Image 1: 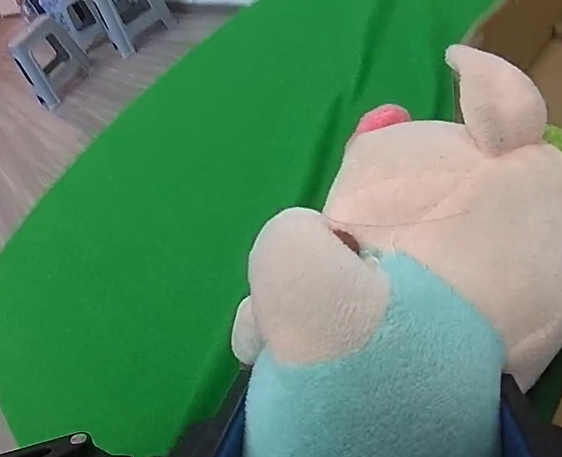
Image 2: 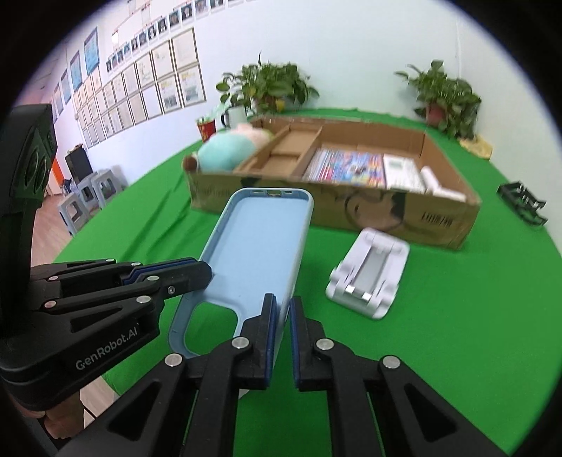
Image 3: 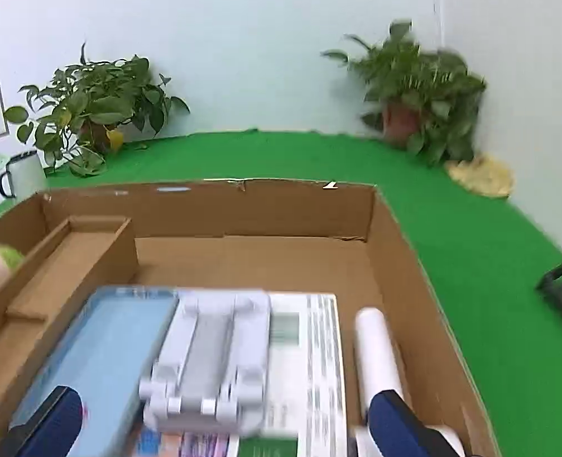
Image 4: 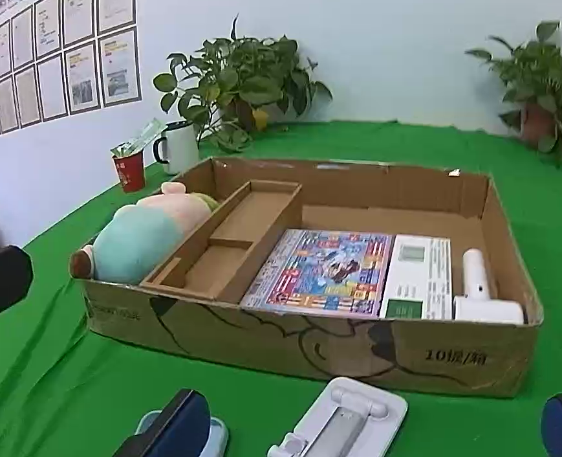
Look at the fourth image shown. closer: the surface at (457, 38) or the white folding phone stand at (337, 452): white folding phone stand at (337, 452)
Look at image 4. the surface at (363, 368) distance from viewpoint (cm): 29
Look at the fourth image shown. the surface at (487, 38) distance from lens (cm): 101
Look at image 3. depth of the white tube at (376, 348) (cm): 21
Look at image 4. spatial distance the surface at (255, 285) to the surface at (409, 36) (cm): 105
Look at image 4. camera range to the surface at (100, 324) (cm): 38
